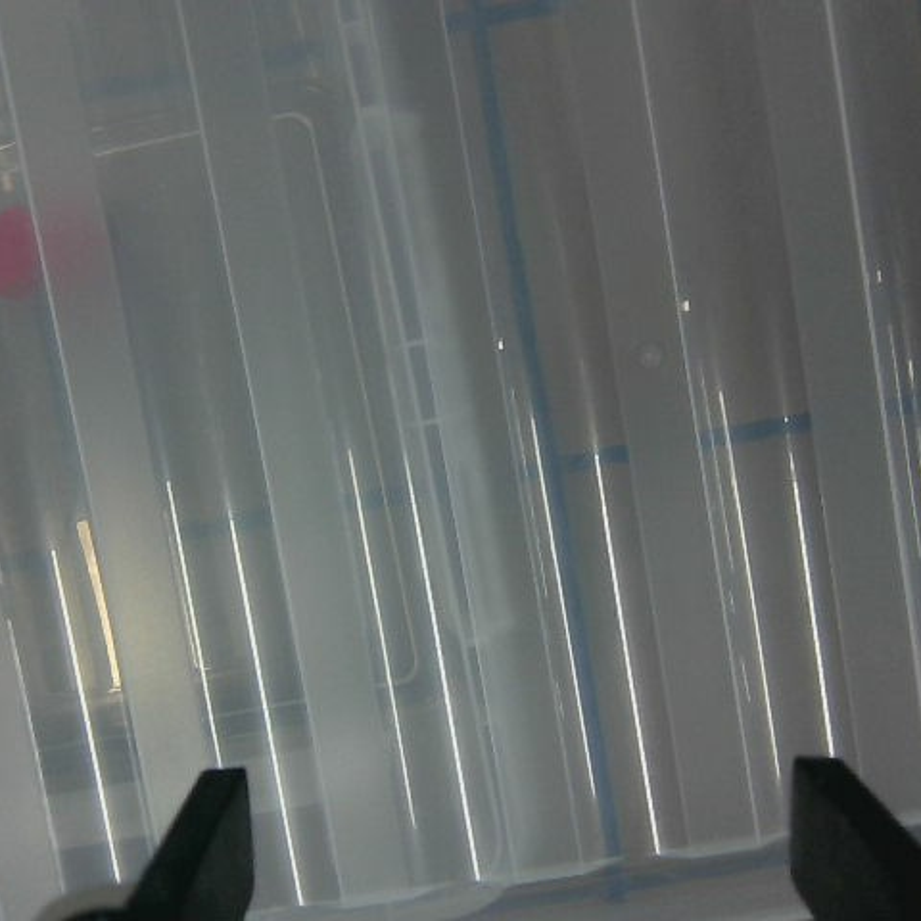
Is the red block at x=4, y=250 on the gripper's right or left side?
Left
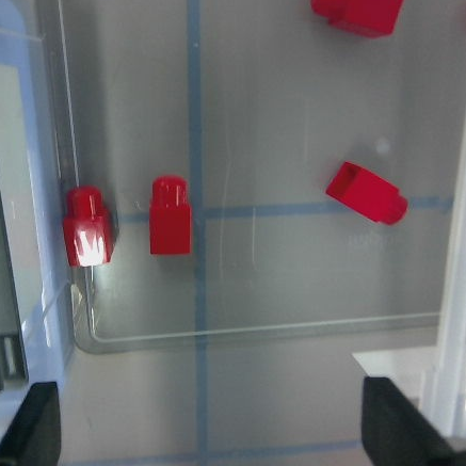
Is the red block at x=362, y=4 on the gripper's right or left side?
Right
